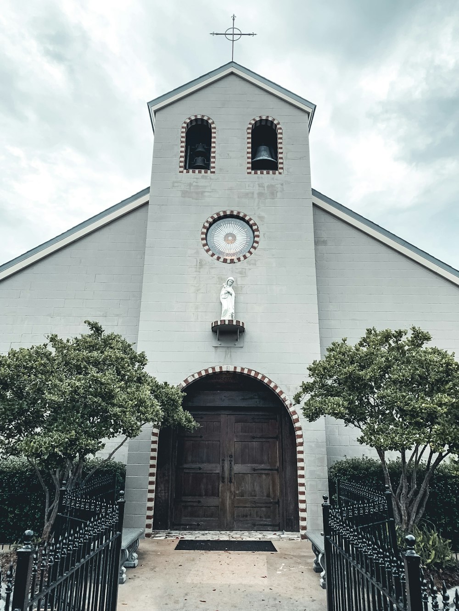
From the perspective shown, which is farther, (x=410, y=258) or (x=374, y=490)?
(x=410, y=258)

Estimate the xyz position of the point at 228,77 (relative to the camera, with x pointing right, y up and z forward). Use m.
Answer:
(-0.02, 6.37, 11.95)

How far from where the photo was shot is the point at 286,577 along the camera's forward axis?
20.0 ft

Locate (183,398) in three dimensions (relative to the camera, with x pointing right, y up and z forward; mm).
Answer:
(-1033, -2077, 9609)

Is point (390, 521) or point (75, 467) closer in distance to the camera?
point (390, 521)

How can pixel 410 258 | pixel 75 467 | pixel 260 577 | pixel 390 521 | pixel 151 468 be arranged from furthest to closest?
pixel 410 258
pixel 151 468
pixel 75 467
pixel 260 577
pixel 390 521

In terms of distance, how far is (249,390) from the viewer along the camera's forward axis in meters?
9.86

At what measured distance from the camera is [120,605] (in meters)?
5.09

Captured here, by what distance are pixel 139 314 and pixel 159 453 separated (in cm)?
325

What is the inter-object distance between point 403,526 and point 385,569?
436 centimetres

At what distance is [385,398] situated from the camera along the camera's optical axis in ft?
22.2

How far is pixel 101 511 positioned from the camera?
4465mm

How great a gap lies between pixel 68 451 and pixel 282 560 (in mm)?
3844

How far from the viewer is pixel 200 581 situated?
19.3 ft

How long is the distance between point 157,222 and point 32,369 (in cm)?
505

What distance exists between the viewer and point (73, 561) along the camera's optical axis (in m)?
3.33

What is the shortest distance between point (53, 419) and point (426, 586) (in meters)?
5.41

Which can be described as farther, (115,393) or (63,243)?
(63,243)

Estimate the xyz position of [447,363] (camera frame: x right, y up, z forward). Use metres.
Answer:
(3.43, -0.91, 6.73)

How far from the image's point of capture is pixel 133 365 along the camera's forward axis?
7805 mm

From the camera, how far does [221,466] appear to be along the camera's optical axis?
9391 mm

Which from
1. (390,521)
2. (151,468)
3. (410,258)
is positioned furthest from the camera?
(410,258)

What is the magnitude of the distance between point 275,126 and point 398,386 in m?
7.85
